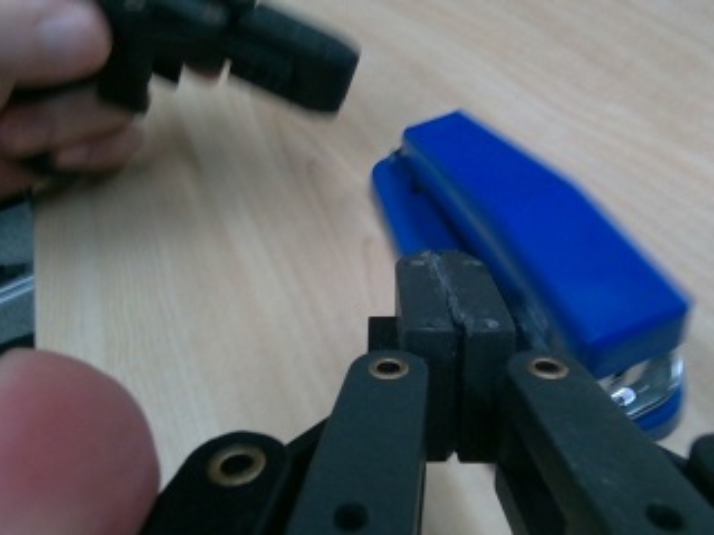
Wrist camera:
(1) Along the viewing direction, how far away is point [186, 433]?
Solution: About 0.152 meters.
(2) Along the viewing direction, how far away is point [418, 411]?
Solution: About 0.061 meters.
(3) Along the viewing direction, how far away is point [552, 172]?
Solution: About 0.133 meters.
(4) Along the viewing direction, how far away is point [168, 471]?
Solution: About 0.145 meters.
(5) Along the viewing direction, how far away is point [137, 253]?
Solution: About 0.210 meters.
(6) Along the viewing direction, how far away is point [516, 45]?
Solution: About 0.254 meters.
